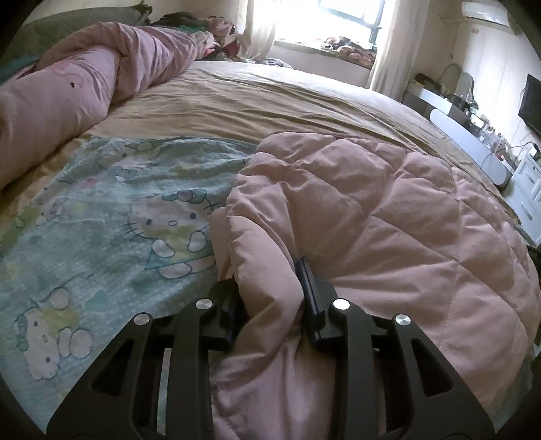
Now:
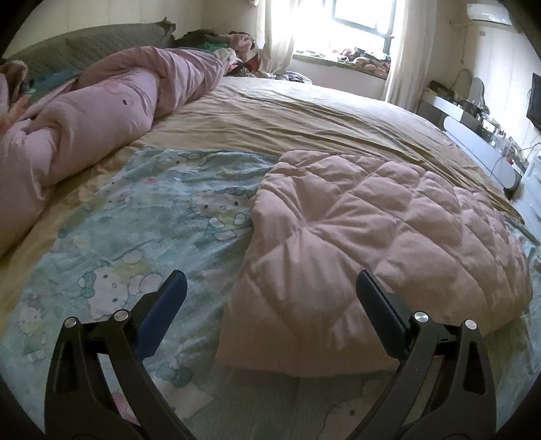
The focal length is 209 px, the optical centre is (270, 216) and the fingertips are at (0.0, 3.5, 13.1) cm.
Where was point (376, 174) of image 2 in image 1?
[407, 170]
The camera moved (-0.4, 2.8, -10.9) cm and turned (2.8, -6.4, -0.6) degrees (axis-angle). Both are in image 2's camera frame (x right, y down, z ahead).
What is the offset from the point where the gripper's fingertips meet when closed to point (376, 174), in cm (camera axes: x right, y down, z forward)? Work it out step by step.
Same point in image 1: (407, 170)
Lens distortion: too large to triangulate
Depth by eye ≈ 23.9 cm
Right of the camera ≈ 13.7 cm
Down from the camera ≈ -5.3 cm
From the fingertips = (right, down, depth) - fingertips = (13.7, -5.3, 23.9) - (0.0, 3.5, 13.1) = (13.7, -8.8, 10.8) cm
Is that point where the fingertips would close? no
